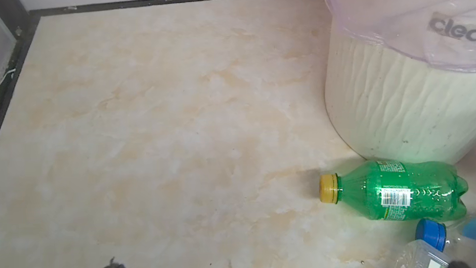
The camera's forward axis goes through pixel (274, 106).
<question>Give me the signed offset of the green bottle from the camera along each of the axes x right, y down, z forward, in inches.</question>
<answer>(4.7, 3.8, 13.9)</answer>
